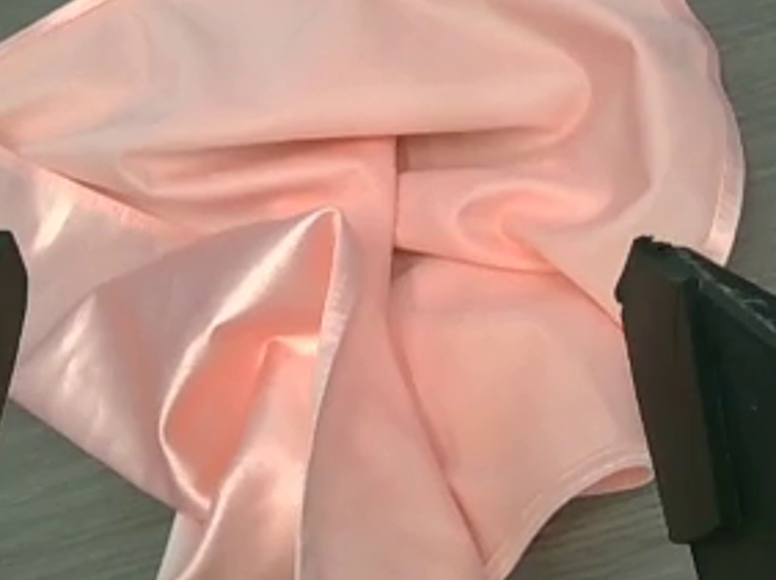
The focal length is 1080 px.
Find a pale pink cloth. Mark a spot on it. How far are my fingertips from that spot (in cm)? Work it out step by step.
Where the fingertips would meet: pixel (322, 274), depth ≈ 14.9 cm
Pale pink cloth: pixel (323, 174), depth ≈ 40.3 cm
Forward = object depth - fingertip depth = 40.3 - 14.9 = 25.4 cm
Right of the fingertips ≈ -0.4 cm
Down from the fingertips ≈ -0.7 cm
Straight-line distance = √(forward² + right² + down²) = √(25.4² + (-0.4)² + (-0.7)²) = 25.4 cm
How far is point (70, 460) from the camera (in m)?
0.40
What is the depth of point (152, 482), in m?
0.36
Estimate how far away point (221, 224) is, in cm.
42.6
